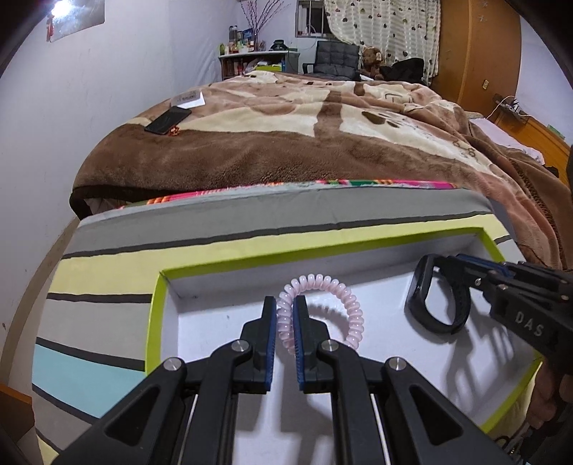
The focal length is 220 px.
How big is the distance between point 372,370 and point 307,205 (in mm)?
161

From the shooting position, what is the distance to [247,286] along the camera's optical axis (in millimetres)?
139

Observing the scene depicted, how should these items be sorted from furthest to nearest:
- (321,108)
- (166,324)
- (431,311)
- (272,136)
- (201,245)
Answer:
(321,108) > (272,136) > (201,245) > (431,311) > (166,324)

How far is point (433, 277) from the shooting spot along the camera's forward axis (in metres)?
0.151

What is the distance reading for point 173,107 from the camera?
0.553 m

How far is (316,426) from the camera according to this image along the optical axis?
0.090m

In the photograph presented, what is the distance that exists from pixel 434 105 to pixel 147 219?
4.084 ft

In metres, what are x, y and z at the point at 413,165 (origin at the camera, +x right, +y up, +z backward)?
(0.295, 0.182, -0.412)

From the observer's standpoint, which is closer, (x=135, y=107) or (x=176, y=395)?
(x=176, y=395)

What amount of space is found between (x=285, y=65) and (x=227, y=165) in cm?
198.4

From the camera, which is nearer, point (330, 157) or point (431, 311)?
point (431, 311)

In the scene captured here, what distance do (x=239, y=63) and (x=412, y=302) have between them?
100.95 inches

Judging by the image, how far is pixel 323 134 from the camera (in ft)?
1.546

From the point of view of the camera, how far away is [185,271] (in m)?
0.124

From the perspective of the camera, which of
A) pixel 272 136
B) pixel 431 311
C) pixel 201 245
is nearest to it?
pixel 431 311

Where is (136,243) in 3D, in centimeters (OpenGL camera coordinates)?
(-13.7, 0.2, -17.2)

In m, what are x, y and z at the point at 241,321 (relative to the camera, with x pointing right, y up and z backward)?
(-0.026, -0.048, -0.132)

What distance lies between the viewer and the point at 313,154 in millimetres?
377

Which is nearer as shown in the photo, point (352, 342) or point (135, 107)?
point (352, 342)

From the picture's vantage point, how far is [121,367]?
0.103 m

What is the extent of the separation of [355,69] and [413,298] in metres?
2.347

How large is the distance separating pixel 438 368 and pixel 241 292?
14.8cm

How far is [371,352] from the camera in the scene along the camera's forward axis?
0.387 ft
